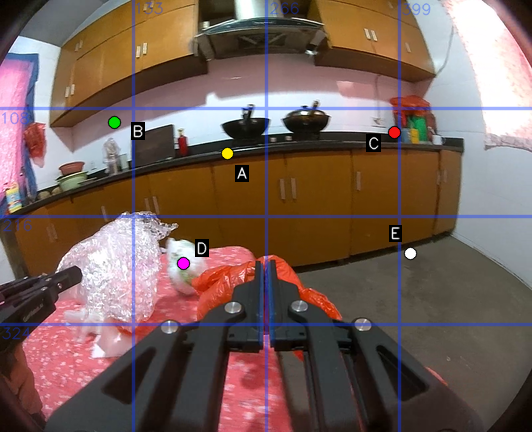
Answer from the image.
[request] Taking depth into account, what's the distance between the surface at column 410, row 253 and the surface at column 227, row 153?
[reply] roughly 1409 mm
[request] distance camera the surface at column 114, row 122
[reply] The camera is 1365 mm from the surface at column 114, row 122.
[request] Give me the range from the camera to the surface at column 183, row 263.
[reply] About 331 mm from the camera.
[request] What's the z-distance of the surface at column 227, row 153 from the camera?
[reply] The depth is 991 mm.
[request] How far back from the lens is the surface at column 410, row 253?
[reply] I'd estimate 1208 mm.
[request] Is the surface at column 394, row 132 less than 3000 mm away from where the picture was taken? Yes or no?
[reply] yes
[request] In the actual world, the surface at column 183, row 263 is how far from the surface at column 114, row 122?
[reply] Roughly 1901 mm in a straight line.
